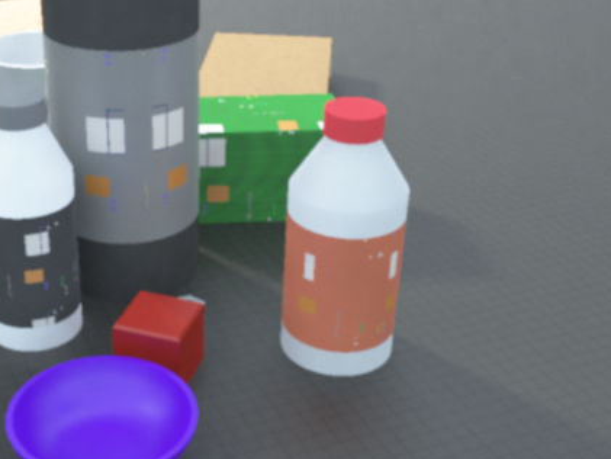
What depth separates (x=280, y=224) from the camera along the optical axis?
69.1 cm

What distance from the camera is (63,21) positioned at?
20.49 inches

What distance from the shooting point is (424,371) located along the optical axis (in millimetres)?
555

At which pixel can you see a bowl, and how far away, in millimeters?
[102, 423], 491 millimeters

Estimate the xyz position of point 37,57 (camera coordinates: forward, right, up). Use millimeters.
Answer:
(774, -209, 135)

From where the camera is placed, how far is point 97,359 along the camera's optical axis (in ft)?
1.647

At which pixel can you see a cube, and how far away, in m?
[163,333], 0.505 m

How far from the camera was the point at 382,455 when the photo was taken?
0.493m

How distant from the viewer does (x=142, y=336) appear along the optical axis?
1.662 feet

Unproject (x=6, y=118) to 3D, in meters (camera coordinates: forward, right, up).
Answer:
(0.493, -0.148, 0.055)

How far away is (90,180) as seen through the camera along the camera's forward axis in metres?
0.559

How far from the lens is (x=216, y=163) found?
0.665 meters
